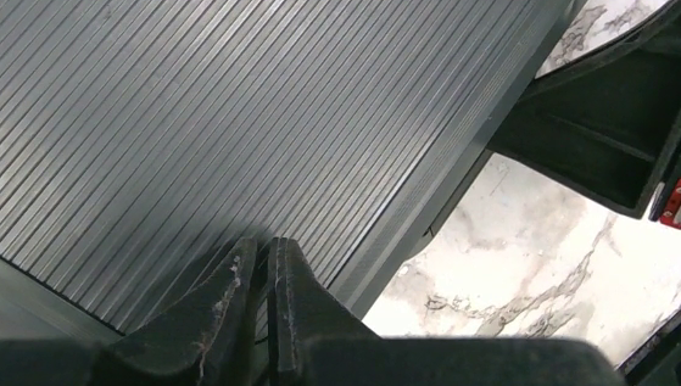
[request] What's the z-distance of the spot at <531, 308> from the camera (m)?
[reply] 0.328 m
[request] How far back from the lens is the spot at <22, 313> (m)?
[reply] 0.127 m
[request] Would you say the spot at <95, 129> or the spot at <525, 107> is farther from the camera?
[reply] the spot at <525, 107>
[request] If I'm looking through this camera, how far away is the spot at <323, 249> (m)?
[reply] 0.159 m
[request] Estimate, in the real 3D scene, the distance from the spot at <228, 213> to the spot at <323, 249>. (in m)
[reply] 0.031 m
